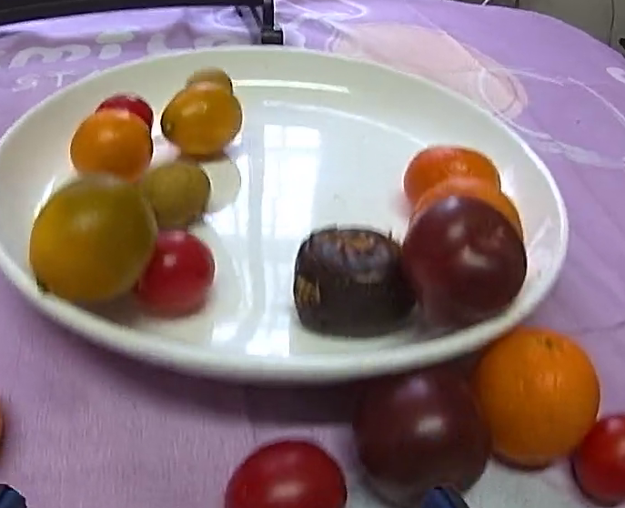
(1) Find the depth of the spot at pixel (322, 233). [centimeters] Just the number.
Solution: 19.8
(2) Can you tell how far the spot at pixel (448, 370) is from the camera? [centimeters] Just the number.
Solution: 15.5
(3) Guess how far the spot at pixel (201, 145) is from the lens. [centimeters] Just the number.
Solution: 26.6
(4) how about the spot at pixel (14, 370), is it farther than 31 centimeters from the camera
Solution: nope
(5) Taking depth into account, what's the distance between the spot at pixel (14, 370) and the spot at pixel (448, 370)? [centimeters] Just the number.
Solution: 14.2
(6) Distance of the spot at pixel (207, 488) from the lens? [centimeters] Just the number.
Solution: 15.0
